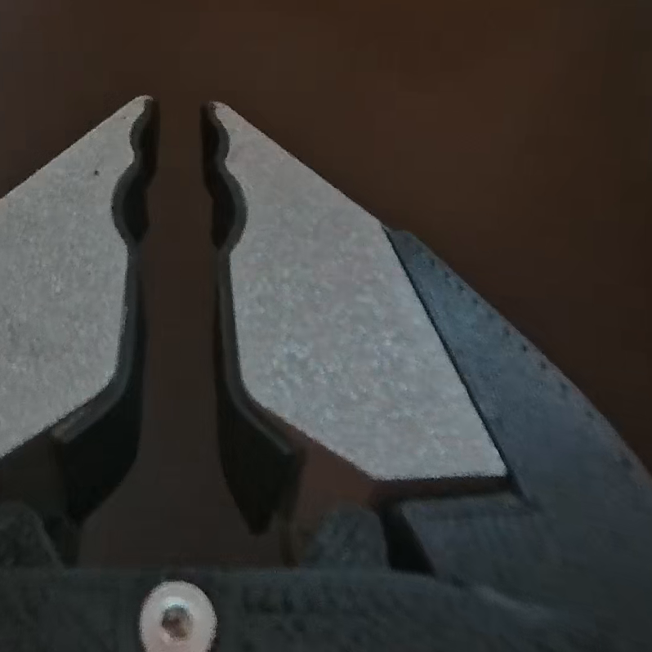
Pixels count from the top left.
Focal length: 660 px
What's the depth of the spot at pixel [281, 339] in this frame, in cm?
8.2 centimeters
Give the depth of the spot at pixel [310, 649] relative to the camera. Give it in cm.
5.7 centimeters
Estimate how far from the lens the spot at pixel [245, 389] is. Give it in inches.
3.0 inches
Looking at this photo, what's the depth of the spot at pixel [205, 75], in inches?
7.5 inches
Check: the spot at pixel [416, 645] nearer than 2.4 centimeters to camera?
No
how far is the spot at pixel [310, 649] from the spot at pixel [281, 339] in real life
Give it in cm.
3.4 centimeters
